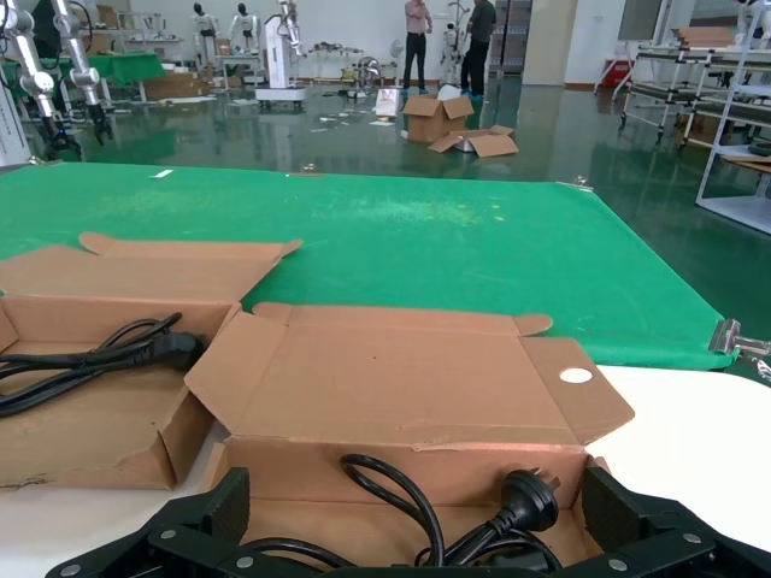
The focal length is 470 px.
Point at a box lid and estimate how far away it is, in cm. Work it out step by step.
Pixel: (416, 378)
Edge pixels: (193, 368), (611, 387)
Span in the image = sqrt((611 - 193)^2 + (387 - 368)^2) = 418 px
Actual span ≈ 31.2 cm
Distance from the camera = focal length * actual span / span in the image = 470 * 31.2 / 418 = 35.1 cm
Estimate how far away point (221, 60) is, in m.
6.404
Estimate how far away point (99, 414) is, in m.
0.387
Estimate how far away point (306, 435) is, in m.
0.310
